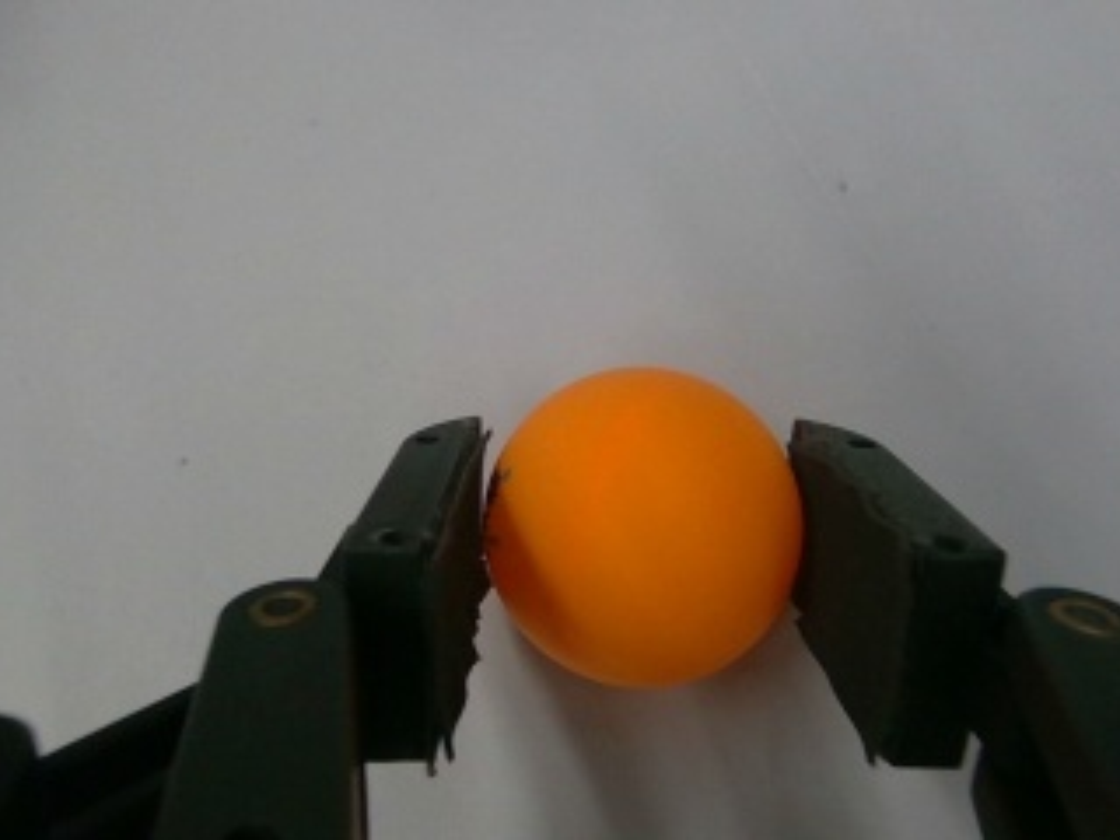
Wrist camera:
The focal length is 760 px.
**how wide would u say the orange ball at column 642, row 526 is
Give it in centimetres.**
3.5 centimetres

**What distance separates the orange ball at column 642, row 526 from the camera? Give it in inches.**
3.0 inches

